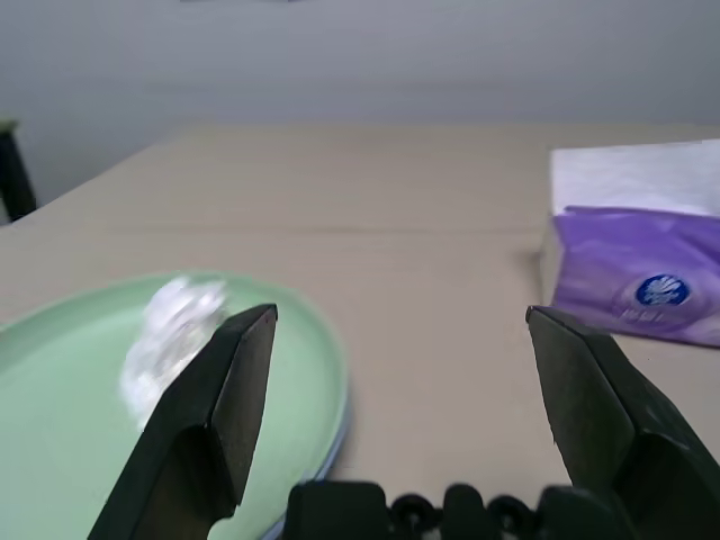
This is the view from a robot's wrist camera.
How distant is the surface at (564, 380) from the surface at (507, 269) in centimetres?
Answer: 27.9
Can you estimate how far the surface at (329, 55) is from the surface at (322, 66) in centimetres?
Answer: 3.7
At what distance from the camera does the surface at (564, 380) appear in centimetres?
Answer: 9.9
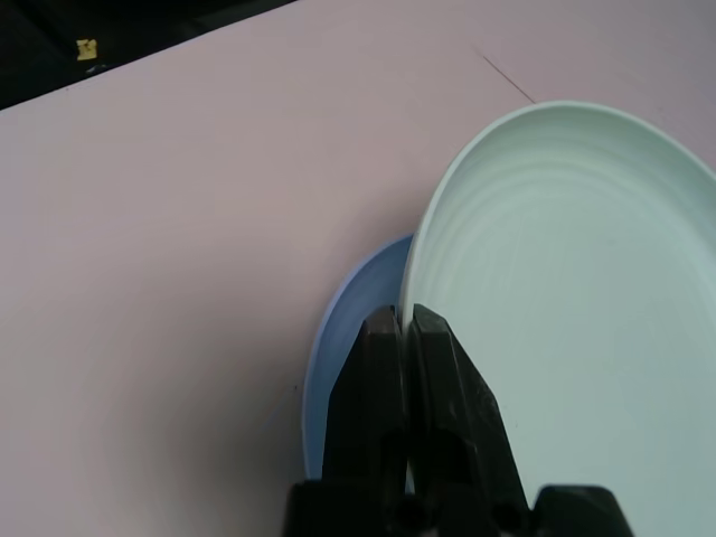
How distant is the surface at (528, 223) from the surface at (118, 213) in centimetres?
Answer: 17.4
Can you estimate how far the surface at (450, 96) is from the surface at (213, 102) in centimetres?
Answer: 17.4
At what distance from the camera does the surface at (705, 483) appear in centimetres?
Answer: 15.5
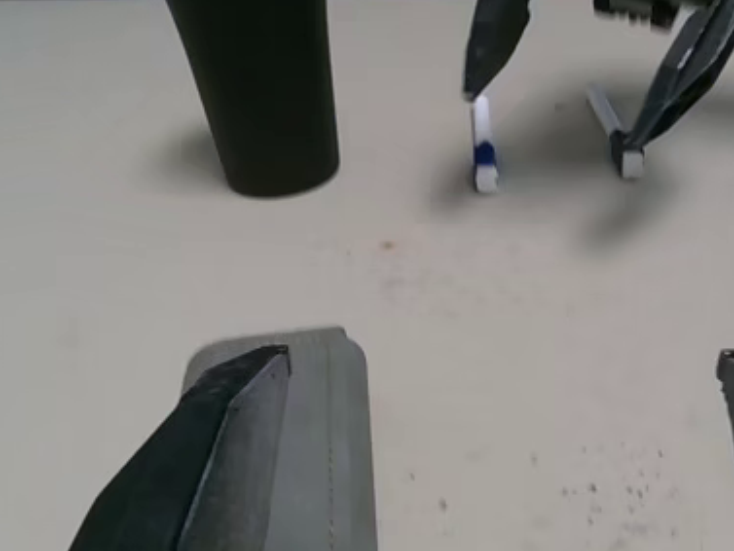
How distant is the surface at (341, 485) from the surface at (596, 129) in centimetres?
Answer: 28.5
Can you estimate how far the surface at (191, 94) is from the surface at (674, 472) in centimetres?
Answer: 41.5
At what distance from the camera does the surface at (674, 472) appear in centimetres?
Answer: 21.4
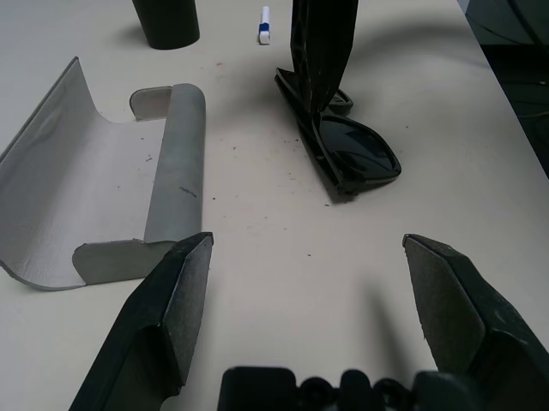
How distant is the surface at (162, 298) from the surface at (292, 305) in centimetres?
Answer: 7.7
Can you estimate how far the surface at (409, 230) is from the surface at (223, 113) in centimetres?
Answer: 16.7
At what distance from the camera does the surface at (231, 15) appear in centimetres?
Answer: 43.4
